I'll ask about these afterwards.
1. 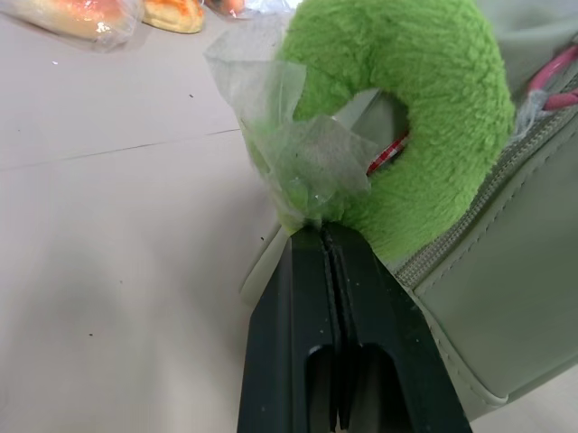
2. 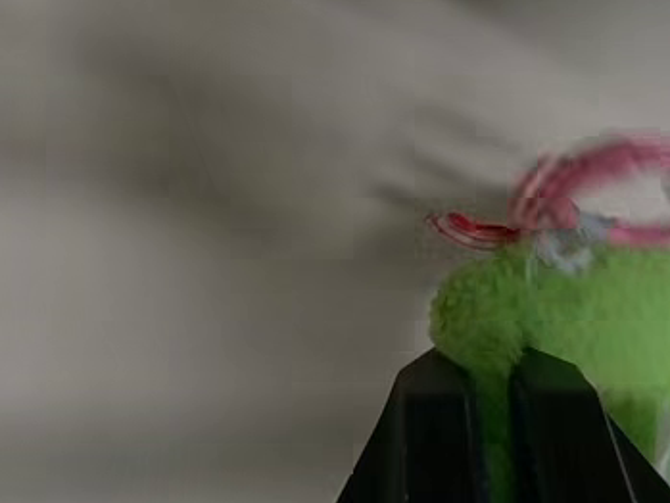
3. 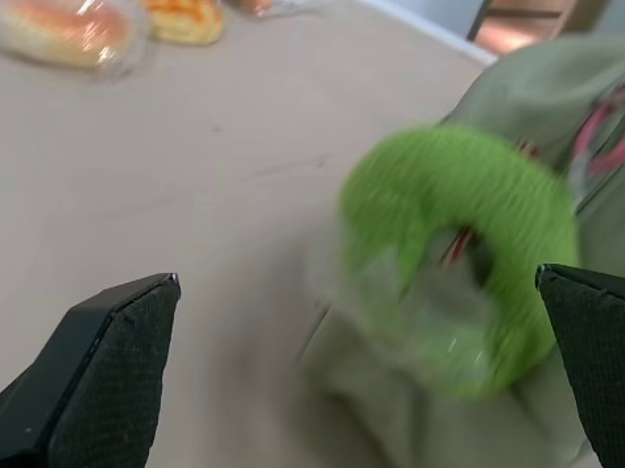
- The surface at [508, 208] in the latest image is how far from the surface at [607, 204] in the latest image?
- Estimated: 0.036 meters.
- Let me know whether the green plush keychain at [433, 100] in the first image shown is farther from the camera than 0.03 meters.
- Yes.
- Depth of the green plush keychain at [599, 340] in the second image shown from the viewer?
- Maybe 0.093 meters.
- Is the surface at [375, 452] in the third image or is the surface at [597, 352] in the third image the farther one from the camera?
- The surface at [375, 452] in the third image, I'd say.
